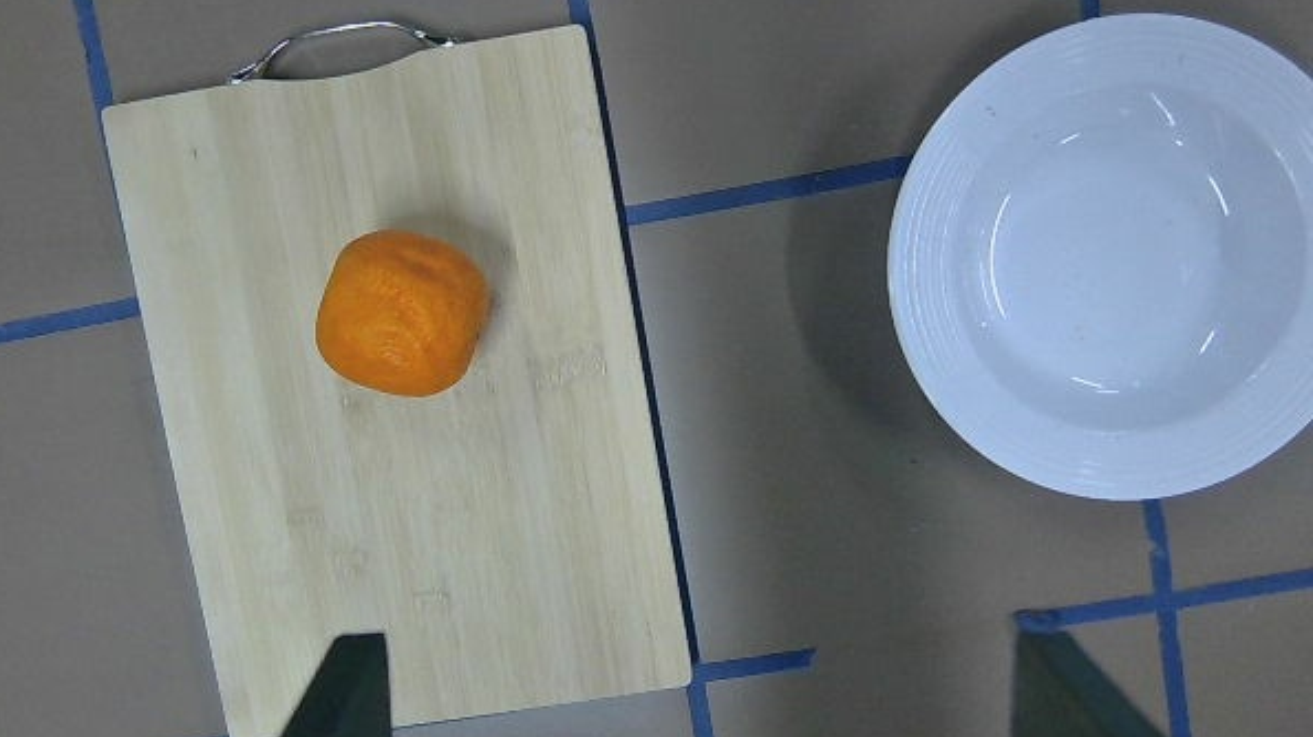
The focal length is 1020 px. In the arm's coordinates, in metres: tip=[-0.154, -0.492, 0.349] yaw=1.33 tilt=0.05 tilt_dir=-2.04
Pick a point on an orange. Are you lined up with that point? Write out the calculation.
Orange: pixel (402, 310)
Spot straight below the gripper: (671, 337)
Gap right in the image ~ -0.118 m
Gap up in the image ~ 0.023 m
Image right, in the arm's axes = (cos(yaw), sin(yaw)) = (cos(1.33), sin(1.33)) = (0.238, 0.971)
Image up, in the arm's axes = (-sin(yaw), cos(yaw)) = (-0.971, 0.238)
Move = gap right * image right + gap up * image up = -0.118 * (0.238, 0.971) + 0.023 * (-0.971, 0.238) = (-0.050, -0.109) m
New position = tip + move = (-0.154, -0.492) + (-0.050, -0.109) = (-0.204, -0.601) m
Distance to move = sqrt((-0.050)**2 + (-0.109)**2) = 0.120 m
Lined up (within 0.02 m)? 0.120 >= 0.02, so no
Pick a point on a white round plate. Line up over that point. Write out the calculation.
White round plate: pixel (1100, 274)
Spot straight below the gripper: (671, 337)
Gap right in the image ~ 0.208 m
Gap up in the image ~ 0.031 m
Image right, in the arm's axes = (cos(yaw), sin(yaw)) = (cos(1.33), sin(1.33)) = (0.238, 0.971)
Image up, in the arm's axes = (-sin(yaw), cos(yaw)) = (-0.971, 0.238)
Move = gap right * image right + gap up * image up = 0.208 * (0.238, 0.971) + 0.031 * (-0.971, 0.238) = (0.019, 0.209) m
New position = tip + move = (-0.154, -0.492) + (0.019, 0.209) = (-0.135, -0.283) m
Distance to move = sqrt(0.019**2 + 0.209**2) = 0.210 m
Already lined up (within 0.02 m)? 0.210 >= 0.02, so no
